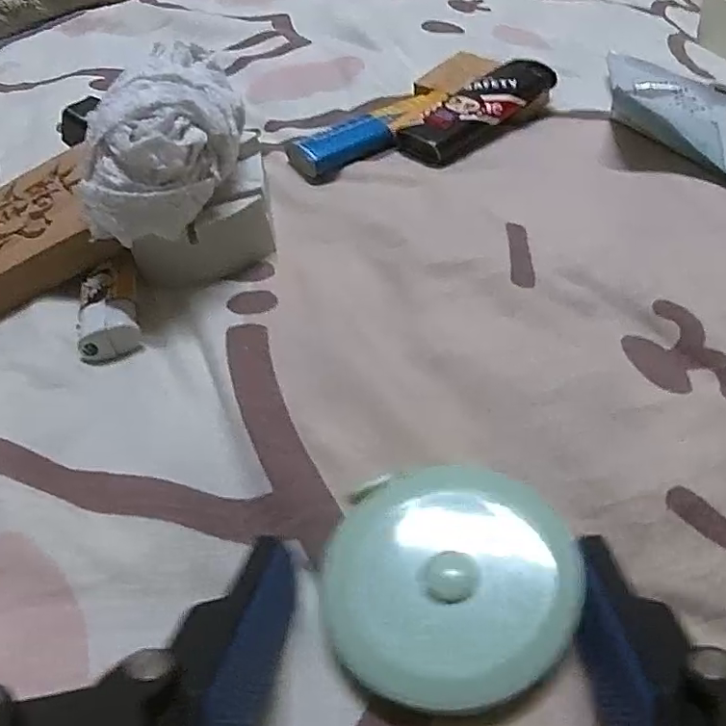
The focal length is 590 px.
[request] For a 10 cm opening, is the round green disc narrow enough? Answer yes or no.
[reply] yes
